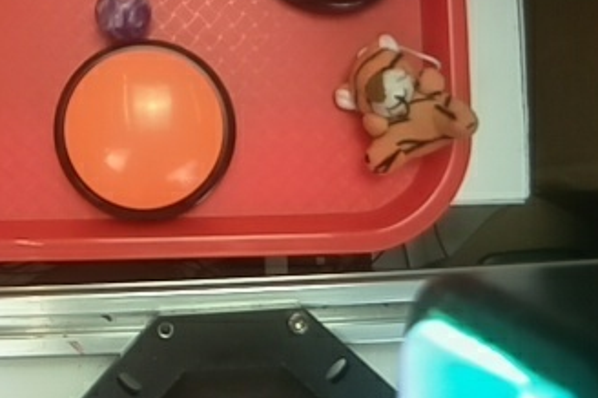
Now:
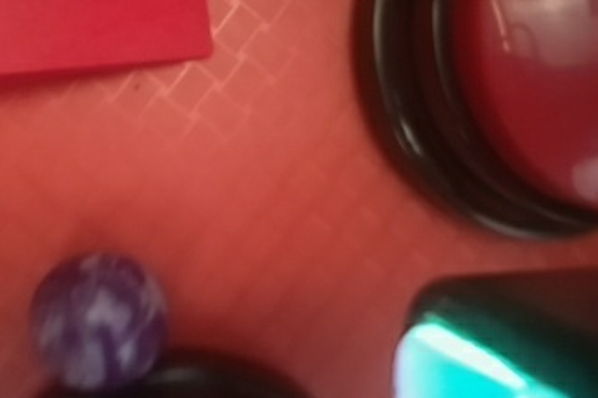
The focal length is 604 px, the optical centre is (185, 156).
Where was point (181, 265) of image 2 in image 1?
[159, 7]
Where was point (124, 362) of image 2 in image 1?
[130, 20]
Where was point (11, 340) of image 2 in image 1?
[84, 31]
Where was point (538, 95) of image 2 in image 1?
out of view
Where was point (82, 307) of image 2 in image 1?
out of view
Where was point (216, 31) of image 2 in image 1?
out of view
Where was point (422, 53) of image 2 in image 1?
out of view
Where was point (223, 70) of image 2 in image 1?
out of view
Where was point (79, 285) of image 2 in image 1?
out of view
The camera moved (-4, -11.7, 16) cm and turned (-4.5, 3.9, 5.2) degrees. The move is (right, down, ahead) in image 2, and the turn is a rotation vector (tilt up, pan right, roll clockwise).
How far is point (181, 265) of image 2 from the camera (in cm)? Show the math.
Match in image 1: (159, 7)
Lens distortion: small
With the camera's turn undone = (159, 7) rotated by (4.5, -3.9, -5.2) degrees = (101, -40)
Disparity in y = -40 − 265 = -305 px
Pixels from centre = -40 − 156 = -196 px
Depth = (focal length × move down − pixels from centre × move ahead) ÷ disparity = (604 × (-11.7) − (-196) × 16) ÷ (-305) = (-7066.8 − (-3136)) ÷ (-305) = -3930.8 ÷ (-305) = 12.9 cm
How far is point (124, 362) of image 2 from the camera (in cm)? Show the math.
Match in image 1: (130, 20)
Lens distortion: small
With the camera's turn undone = (130, 20) rotated by (4.5, -3.9, -5.2) degrees = (72, -25)
Disparity in y = -25 − 362 = -387 px
Pixels from centre = -25 − 156 = -181 px
Depth = (focal length × move down − pixels from centre × move ahead) ÷ disparity = (604 × (-11.7) − (-181) × 16) ÷ (-387) = (-7066.8 − (-2896)) ÷ (-387) = -4170.8 ÷ (-387) = 10.8 cm
